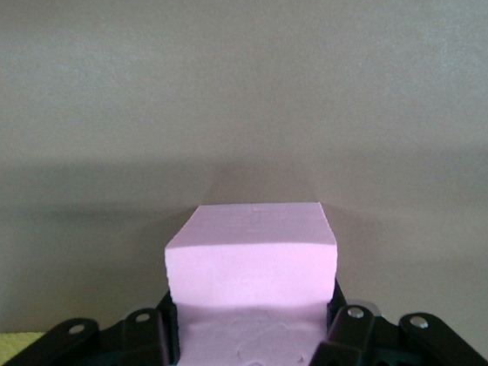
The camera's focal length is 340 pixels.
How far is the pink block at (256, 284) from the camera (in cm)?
11.8
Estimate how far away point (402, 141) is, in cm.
17.2
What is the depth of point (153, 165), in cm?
17.3
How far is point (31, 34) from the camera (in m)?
0.167
